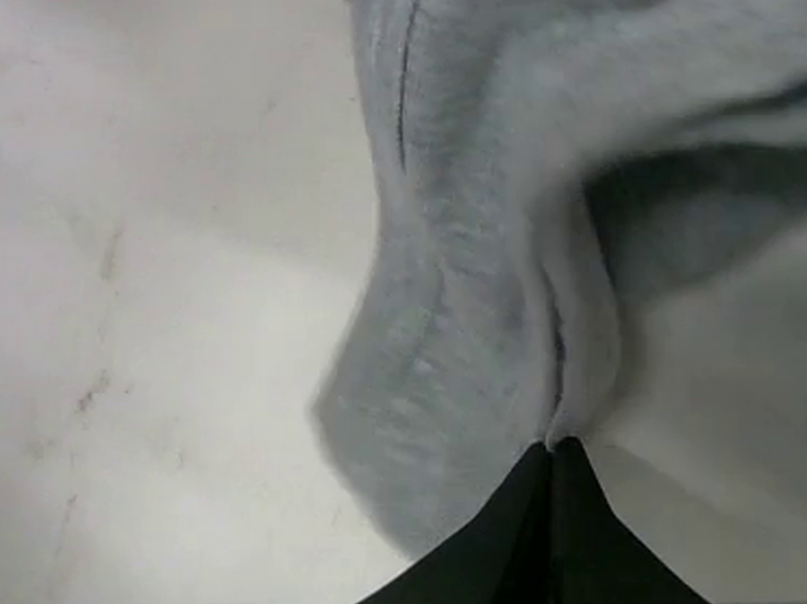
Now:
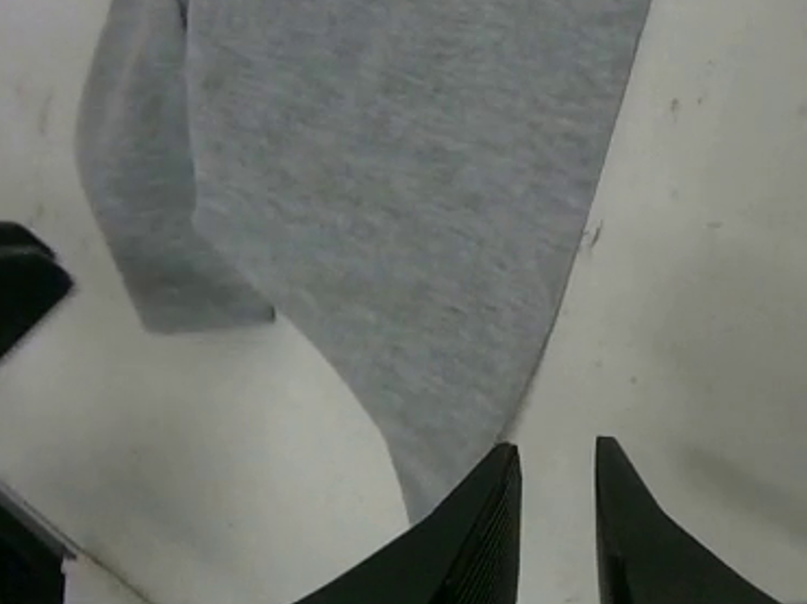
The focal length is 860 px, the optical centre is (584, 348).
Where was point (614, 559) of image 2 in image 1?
on the gripper
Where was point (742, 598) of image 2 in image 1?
on the gripper
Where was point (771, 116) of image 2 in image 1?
out of view
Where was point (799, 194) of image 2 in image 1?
out of view
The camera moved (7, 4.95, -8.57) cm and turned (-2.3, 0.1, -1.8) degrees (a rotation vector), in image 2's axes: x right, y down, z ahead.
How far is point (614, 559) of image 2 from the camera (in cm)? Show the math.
In image 1: it moves with the camera, so can't triangulate
Estimated depth ≈ 9.3 cm
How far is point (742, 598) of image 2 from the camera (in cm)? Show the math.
In image 1: it moves with the camera, so can't triangulate
Estimated depth ≈ 8.0 cm
